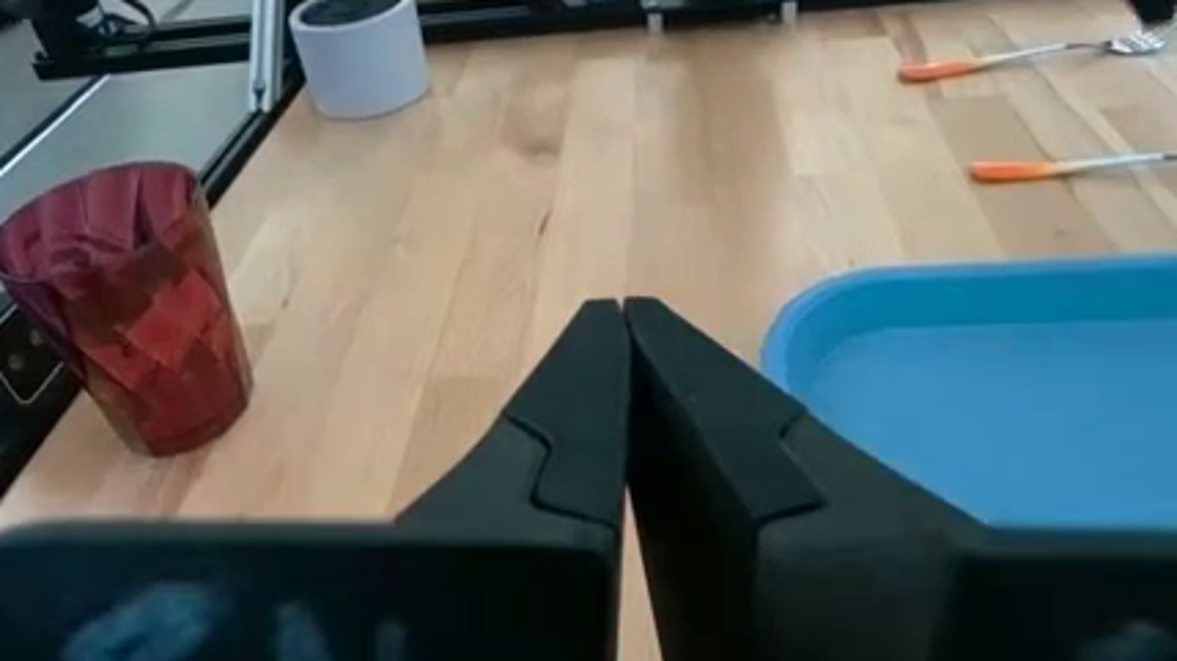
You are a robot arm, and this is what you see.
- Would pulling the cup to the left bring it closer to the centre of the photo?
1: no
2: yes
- 1
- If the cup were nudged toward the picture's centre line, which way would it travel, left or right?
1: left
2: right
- 2
